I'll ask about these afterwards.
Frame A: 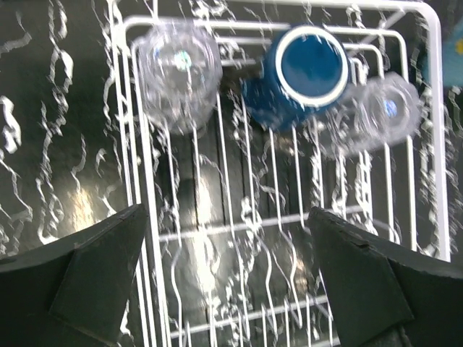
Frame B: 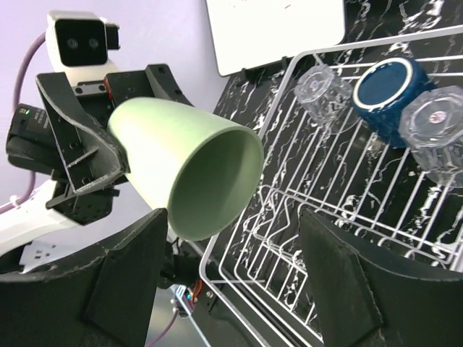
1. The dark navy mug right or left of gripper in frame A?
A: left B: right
B
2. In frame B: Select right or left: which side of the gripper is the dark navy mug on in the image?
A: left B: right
B
